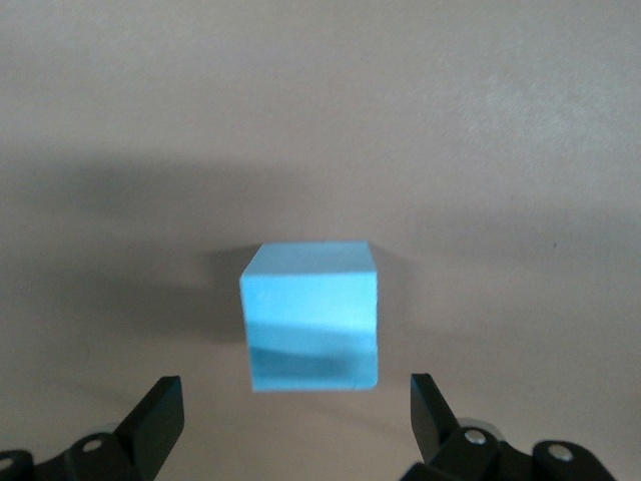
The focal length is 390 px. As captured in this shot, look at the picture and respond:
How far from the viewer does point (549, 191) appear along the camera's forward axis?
21.7 centimetres

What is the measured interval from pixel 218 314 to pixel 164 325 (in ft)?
0.118

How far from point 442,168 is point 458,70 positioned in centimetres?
5.2

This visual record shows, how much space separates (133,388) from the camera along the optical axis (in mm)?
254

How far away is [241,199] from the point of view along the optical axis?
22.3 centimetres

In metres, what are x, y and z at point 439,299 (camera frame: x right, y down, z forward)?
(0.070, 0.034, 0.234)

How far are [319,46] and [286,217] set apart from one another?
0.094m

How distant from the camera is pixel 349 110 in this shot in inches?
8.27

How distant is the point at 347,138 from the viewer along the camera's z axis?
8.41 inches

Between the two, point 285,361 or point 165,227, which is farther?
point 165,227

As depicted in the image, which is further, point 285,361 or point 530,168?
point 530,168

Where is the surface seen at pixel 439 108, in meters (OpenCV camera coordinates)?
(0.063, -0.072, 0.208)

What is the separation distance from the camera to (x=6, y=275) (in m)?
0.238

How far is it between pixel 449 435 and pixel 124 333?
210 mm

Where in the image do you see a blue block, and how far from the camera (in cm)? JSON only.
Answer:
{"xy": [311, 316], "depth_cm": 17.3}

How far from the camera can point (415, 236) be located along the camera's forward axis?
225 millimetres

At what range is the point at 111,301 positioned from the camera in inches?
9.45

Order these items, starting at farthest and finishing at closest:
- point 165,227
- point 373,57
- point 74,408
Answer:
point 74,408
point 165,227
point 373,57
